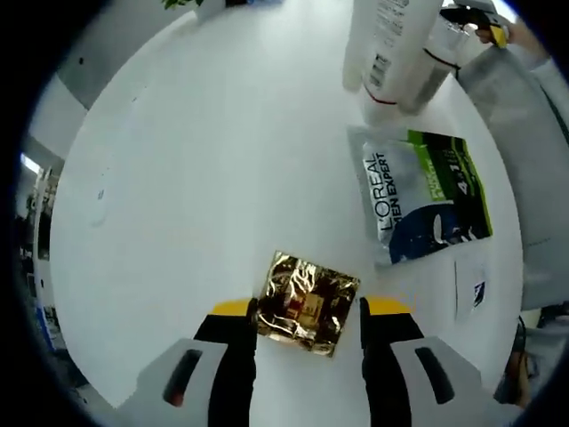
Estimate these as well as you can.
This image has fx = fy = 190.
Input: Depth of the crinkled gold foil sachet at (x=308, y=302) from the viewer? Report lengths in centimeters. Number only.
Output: 12.1
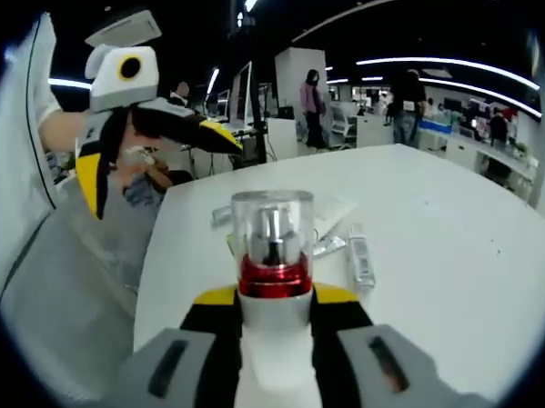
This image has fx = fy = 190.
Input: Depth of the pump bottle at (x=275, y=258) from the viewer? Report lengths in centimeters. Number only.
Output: 8.5
